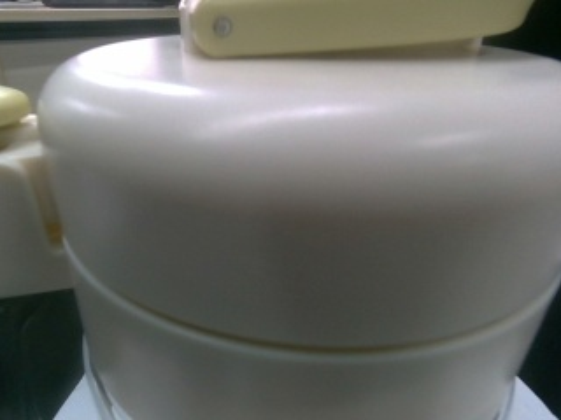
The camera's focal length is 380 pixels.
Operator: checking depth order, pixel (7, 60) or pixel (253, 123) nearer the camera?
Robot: Pixel (253, 123).
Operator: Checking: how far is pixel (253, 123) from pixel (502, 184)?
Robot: 28 millimeters.
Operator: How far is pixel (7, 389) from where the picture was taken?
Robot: 58 millimeters.
